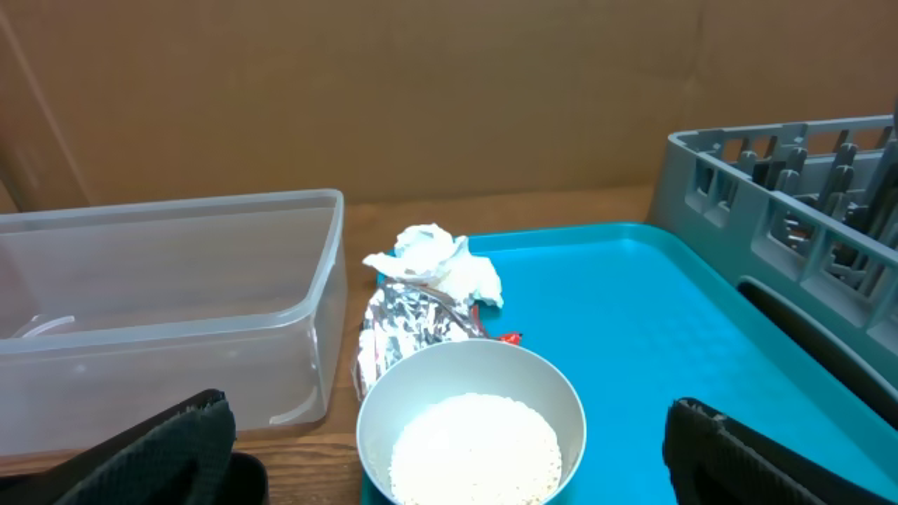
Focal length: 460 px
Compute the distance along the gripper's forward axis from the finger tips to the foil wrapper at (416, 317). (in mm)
201

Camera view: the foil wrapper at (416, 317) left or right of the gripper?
left

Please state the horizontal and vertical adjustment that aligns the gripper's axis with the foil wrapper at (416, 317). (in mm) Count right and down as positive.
[-25, 112]

